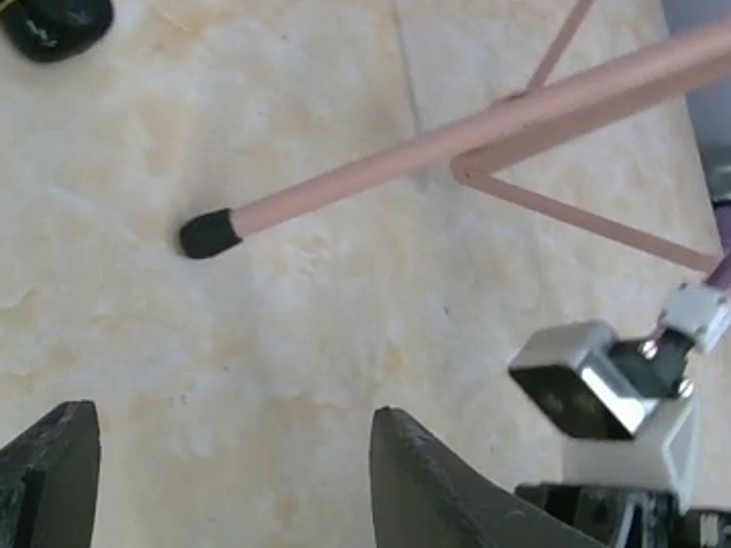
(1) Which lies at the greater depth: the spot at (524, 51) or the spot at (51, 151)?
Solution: spot at (524, 51)
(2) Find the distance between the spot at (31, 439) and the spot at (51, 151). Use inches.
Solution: 10.8
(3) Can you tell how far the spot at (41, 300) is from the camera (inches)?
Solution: 13.6
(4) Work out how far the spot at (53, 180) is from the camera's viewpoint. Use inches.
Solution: 14.3
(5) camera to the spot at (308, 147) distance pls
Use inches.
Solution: 18.9
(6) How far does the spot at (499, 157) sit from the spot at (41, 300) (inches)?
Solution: 10.6
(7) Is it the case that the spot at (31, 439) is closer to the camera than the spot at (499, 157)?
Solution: Yes
